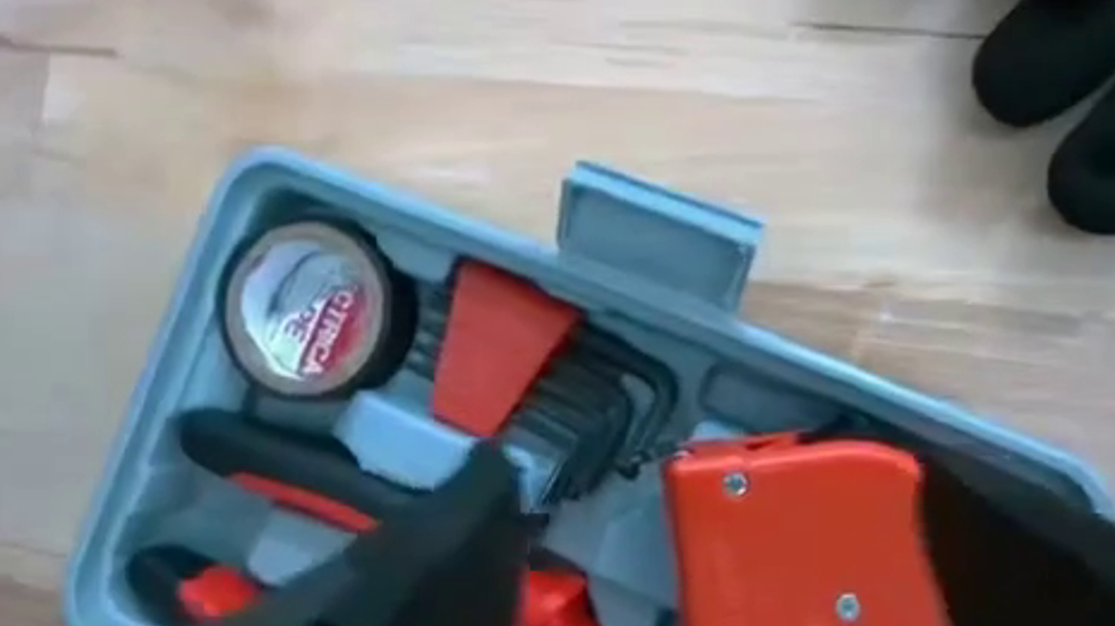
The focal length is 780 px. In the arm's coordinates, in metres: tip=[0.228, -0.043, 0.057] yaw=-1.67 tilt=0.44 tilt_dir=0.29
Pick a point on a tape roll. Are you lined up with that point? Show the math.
Tape roll: at (315, 301)
Where the gripper would land: (754, 461)
Gap right in the image ≈ -0.103 m
Gap up in the image ≈ 0.035 m
Image right, in the arm's axes = (cos(yaw), sin(yaw)) = (cos(-1.67), sin(-1.67)) = (-0.099, -0.995)
Image up, in the arm's axes = (-sin(yaw), cos(yaw)) = (0.995, -0.099)
Move = gap right × image right + gap up × image up = -0.103 × (-0.099, -0.995) + 0.035 × (0.995, -0.099) = (0.045, 0.099) m
Target = tip + move = (0.228, -0.043) + (0.045, 0.099) = (0.273, 0.056) m
Distance to move = √(0.045² + 0.099²) = 0.109 m
Lined up (within 0.02 m)? 0.109 ≥ 0.02, so no
